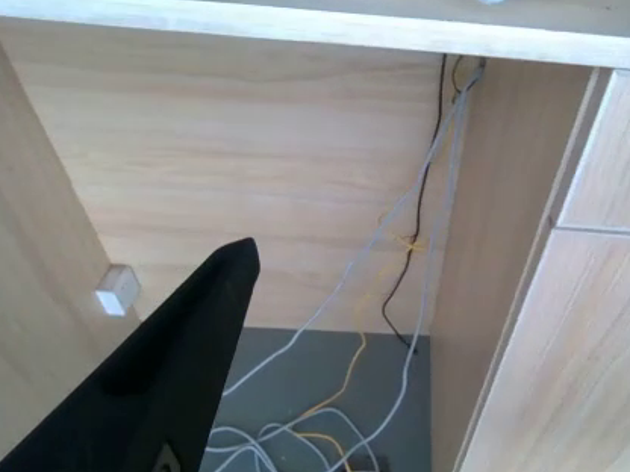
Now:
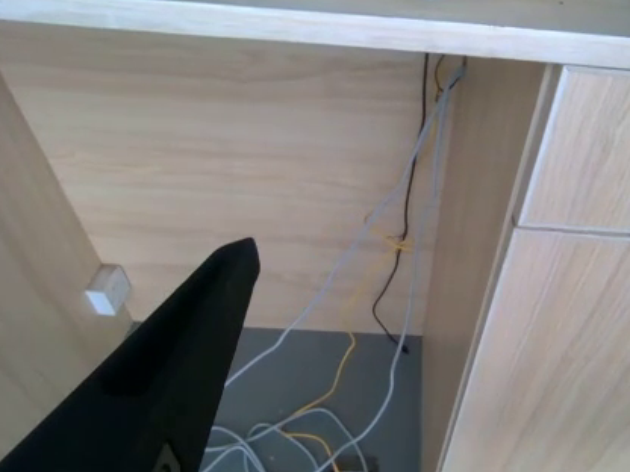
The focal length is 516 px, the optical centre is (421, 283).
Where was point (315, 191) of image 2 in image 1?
[328, 192]
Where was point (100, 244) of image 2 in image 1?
[110, 244]
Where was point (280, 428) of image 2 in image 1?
[291, 428]
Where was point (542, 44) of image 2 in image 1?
[596, 49]
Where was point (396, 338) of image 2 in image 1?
[406, 338]
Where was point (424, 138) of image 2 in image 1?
[440, 139]
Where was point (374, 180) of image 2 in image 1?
[387, 181]
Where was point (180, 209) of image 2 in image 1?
[193, 209]
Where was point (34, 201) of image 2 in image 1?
[48, 201]
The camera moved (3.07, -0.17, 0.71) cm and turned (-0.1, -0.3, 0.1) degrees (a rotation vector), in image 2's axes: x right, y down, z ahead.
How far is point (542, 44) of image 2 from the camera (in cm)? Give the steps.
Same point in image 1: (596, 49)
Lens distortion: small
Corrected for the turn = (596, 49) rotated by (0.1, 0.3, -0.1) degrees = (599, 47)
Disparity in x = 599 - 542 = 57 px
Pixels from centre = 599 - 421 = 178 px
Depth = (focal length * move right - pixels from centre * move ahead) / disparity = (516 * 3.07 - 178 * 0.71) / 57 = (1584.12 - 126.38) / 57 = 1457.74 / 57 = 25.6 cm
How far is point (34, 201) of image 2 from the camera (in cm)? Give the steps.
Same point in image 1: (48, 201)
Lens distortion: small
Corrected for the turn = (48, 201) rotated by (0.1, 0.3, -0.1) degrees = (52, 201)
Disparity in x = 52 - 34 = 18 px
Pixels from centre = 52 - 421 = -369 px
Depth = (focal length * move right - pixels from centre * move ahead) / disparity = (516 * 3.07 - (-369) * 0.71) / 18 = (1584.12 - (-261.99)) / 18 = 1846.11 / 18 = 102.6 cm
